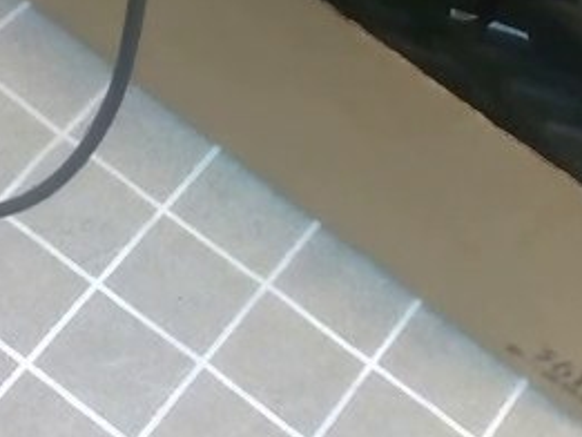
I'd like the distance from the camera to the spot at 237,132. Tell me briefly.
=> From where the picture was taken, the spot at 237,132 is about 49.6 cm away.
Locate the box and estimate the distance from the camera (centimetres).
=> 291,92, 44.6 cm
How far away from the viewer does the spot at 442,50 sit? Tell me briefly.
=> Relative to the camera, the spot at 442,50 sits at a depth of 43.3 cm.
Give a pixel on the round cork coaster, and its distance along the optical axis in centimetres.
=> This image doesn't seem to have a round cork coaster in it.
